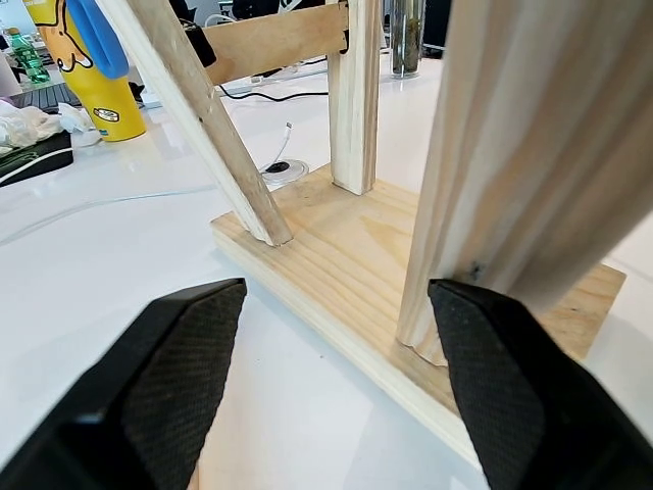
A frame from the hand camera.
If you measured straight from the spot at (390, 473) to the spot at (69, 146) with a ruler, what would you get? Answer in millimetres.
About 630 mm.
What's the z-distance of the spot at (302, 308) from the camera? Answer in millimetres.
About 185 mm.
Distance of the spot at (302, 308) relative to the spot at (431, 397)? Answer in millimetres.
About 86 mm.
dist the spot at (296, 300) to the spot at (314, 172)? Answer in millimetres.
About 151 mm.
how far away is the spot at (314, 172) from the camera in this shot
Answer in millimetres.
About 289 mm.
Depth-wise, the spot at (69, 146) or the spot at (390, 473): which comes first?
The spot at (390, 473).
Could you check if the spot at (446, 332) is closer to the camera than 50 mm?
No.
From this vantage point, how far off is the spot at (431, 397)? Answer in millimetres.
About 131 mm.
